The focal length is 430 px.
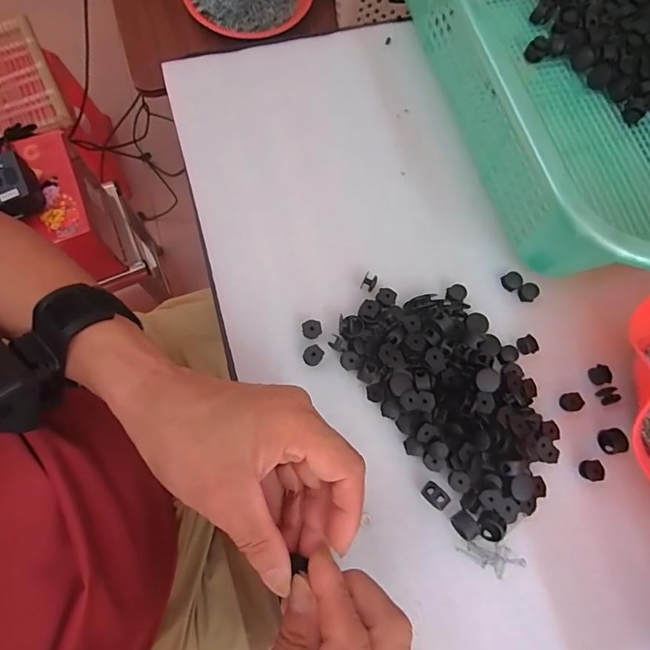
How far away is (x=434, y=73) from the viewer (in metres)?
0.378

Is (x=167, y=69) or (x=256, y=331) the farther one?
(x=167, y=69)

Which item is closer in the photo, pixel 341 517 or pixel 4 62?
pixel 341 517

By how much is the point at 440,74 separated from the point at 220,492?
0.378 meters

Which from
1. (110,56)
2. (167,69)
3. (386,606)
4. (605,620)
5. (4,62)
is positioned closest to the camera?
(386,606)

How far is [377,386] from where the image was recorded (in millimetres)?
294

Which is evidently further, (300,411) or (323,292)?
(323,292)

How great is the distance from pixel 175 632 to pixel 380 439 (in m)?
0.264

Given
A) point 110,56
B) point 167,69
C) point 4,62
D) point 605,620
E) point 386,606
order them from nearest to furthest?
1. point 386,606
2. point 605,620
3. point 167,69
4. point 4,62
5. point 110,56

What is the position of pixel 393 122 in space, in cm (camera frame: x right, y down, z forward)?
(5.8, -17.2, 36.8)

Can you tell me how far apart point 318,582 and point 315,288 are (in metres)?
0.192

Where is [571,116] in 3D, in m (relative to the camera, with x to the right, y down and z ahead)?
(0.210, -0.178, 0.375)

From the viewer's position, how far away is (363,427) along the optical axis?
0.972ft

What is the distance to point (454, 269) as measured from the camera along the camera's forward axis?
33.0 centimetres

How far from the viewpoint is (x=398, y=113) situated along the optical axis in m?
0.370

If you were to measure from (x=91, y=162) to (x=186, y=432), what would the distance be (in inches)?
39.87

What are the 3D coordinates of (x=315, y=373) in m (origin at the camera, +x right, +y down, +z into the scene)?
(-0.007, 0.035, 0.302)

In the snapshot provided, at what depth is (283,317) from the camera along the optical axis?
0.311m

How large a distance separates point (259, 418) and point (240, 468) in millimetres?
26

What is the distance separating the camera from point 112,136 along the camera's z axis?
3.167 ft

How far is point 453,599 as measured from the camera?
0.269 metres

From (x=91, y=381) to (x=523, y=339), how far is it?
0.932 feet

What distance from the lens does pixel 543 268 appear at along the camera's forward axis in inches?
12.79
